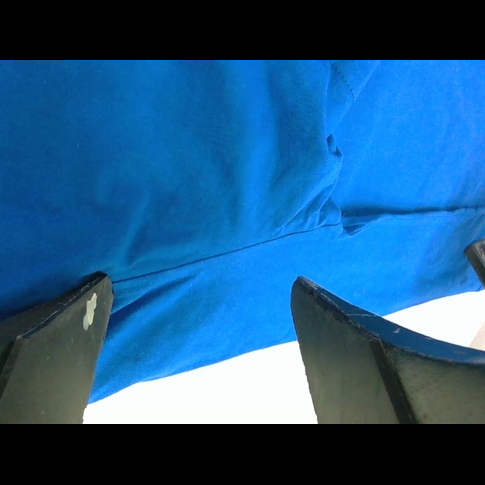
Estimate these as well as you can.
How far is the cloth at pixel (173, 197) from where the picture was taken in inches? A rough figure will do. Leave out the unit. 6
